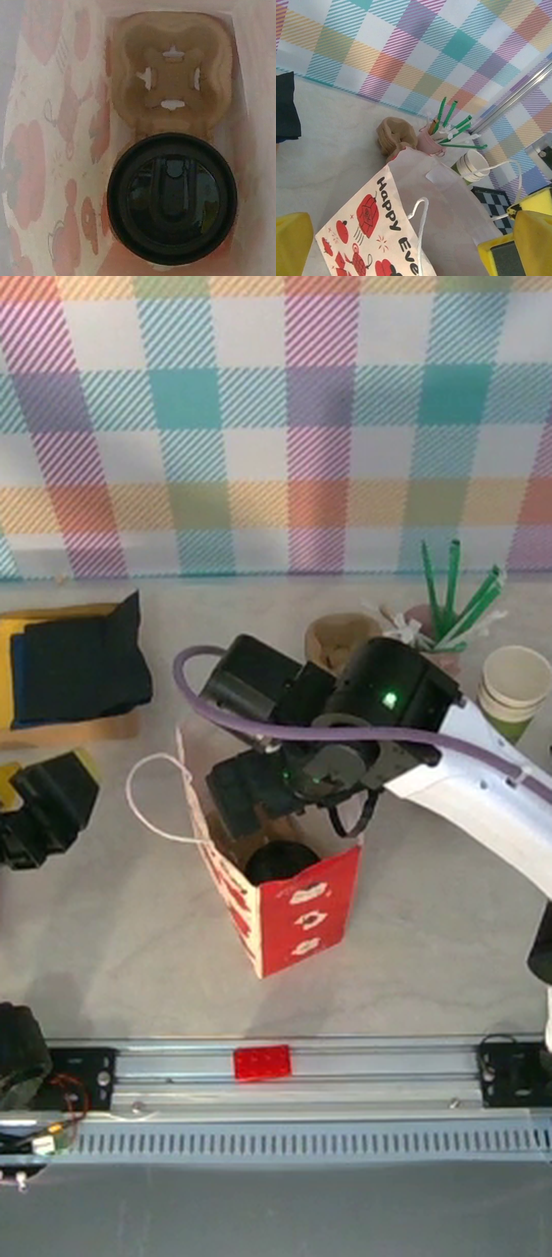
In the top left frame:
Question: Check whether the coffee at (172, 198) measures more than 4 cm from side to side. True or false?
Answer: True.

Question: Give me the direct distance from the coffee at (172, 198) to the cardboard carrier at (170, 79). Use cm.
Answer: Approx. 15.5 cm.

Question: What's the z-distance of the coffee at (172, 198) from the camera in cm?
Answer: Approx. 26.1 cm.

Question: Depth estimate for the cardboard carrier at (170, 79), please. Use cm.
Answer: Approx. 38.2 cm.

